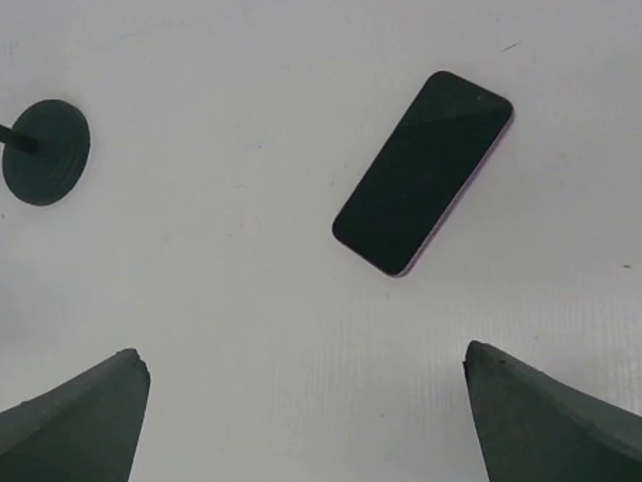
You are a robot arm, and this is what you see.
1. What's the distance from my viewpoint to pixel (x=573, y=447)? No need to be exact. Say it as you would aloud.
nine centimetres
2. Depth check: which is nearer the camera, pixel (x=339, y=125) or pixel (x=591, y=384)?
pixel (x=591, y=384)
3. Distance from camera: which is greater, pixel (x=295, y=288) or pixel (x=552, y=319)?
pixel (x=295, y=288)
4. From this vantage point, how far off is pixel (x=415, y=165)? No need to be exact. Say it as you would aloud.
forty-one centimetres
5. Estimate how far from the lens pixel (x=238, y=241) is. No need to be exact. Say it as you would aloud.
forty-six centimetres
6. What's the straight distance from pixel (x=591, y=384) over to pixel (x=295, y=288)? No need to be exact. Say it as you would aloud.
twenty-two centimetres
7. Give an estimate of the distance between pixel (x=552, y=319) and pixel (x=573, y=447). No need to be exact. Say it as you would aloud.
twenty-nine centimetres
